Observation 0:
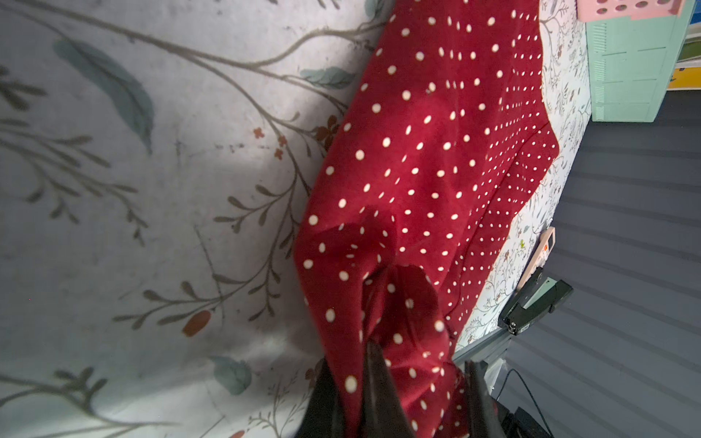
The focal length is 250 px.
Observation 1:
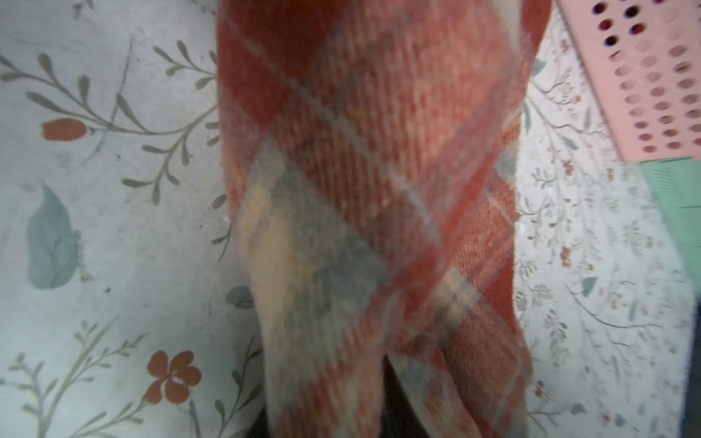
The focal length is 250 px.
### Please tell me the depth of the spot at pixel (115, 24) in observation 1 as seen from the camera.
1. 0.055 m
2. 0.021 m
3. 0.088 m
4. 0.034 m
3

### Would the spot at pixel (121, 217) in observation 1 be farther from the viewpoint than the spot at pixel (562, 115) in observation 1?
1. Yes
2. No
2

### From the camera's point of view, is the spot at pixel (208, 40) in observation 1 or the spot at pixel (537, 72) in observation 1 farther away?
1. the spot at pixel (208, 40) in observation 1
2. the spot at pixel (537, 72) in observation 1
2

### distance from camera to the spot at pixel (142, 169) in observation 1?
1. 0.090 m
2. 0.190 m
1

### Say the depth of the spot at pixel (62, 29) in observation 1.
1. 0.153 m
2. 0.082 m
2

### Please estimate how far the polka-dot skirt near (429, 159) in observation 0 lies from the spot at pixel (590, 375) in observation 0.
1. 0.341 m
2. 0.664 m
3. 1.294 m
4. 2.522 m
2

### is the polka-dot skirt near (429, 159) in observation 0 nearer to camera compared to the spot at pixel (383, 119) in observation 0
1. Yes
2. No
2

